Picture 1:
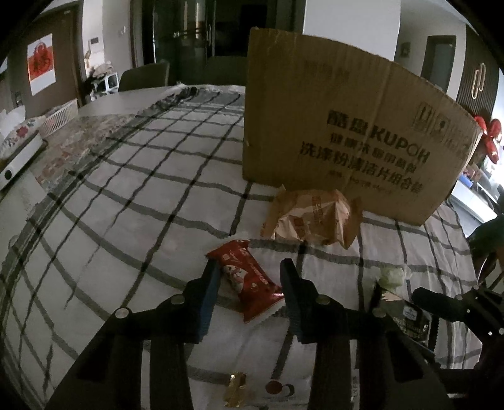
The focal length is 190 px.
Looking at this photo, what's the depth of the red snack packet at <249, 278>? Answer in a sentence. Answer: Seen from the camera, the red snack packet at <249, 278> lies at a depth of 11.3 centimeters.
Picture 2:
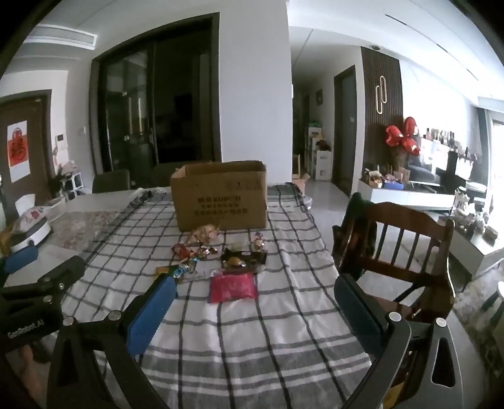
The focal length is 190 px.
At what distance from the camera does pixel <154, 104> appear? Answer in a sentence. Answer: The camera is separated from pixel <154, 104> by 145.5 centimeters.
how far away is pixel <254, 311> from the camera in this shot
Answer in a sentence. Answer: From where the picture was taken, pixel <254, 311> is about 26.4 centimeters away.
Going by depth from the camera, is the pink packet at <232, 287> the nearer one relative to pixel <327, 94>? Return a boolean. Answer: true
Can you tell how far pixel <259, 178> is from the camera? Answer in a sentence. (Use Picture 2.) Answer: From the lens, pixel <259, 178> is about 43.2 centimeters away.
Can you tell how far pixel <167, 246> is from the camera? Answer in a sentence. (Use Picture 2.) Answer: Along the camera's viewing axis, pixel <167, 246> is 42.4 centimeters out.
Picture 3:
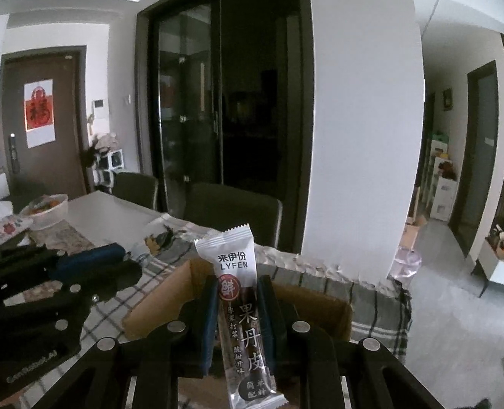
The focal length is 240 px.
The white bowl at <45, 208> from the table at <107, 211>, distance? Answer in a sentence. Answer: The 3D distance between the white bowl at <45, 208> and the table at <107, 211> comes to 29.7 centimeters.
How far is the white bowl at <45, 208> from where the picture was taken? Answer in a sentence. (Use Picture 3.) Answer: The z-distance from the camera to the white bowl at <45, 208> is 69.7 centimeters.
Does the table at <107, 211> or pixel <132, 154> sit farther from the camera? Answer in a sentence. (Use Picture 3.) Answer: Depth comparison of the table at <107, 211> and pixel <132, 154>: the farther is pixel <132, 154>.
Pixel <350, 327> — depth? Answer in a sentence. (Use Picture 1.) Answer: In camera coordinates, pixel <350, 327> has a depth of 6.0 centimeters.
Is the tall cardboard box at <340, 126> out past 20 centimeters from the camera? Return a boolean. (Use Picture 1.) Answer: false
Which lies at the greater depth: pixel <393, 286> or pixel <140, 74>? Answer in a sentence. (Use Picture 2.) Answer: Between pixel <393, 286> and pixel <140, 74>, the object deeper in the scene is pixel <140, 74>.
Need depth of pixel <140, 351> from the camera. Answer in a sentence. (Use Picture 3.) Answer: From the lens, pixel <140, 351> is about 6.1 centimeters away.
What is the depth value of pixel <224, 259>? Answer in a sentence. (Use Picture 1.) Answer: The distance between the lens and pixel <224, 259> is 12.2 centimeters.
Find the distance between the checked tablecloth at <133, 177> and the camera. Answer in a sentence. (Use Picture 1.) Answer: Seen from the camera, the checked tablecloth at <133, 177> lies at a depth of 20.1 centimeters.
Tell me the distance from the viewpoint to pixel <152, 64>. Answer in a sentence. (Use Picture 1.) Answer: The image puts pixel <152, 64> at a depth of 57.2 centimeters.
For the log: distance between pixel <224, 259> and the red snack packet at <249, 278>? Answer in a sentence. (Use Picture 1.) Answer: The estimated distance from the red snack packet at <249, 278> to pixel <224, 259> is 2.0 centimeters.
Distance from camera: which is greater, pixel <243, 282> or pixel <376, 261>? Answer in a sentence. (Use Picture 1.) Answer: Between pixel <243, 282> and pixel <376, 261>, the greater distance from the camera belongs to pixel <376, 261>.
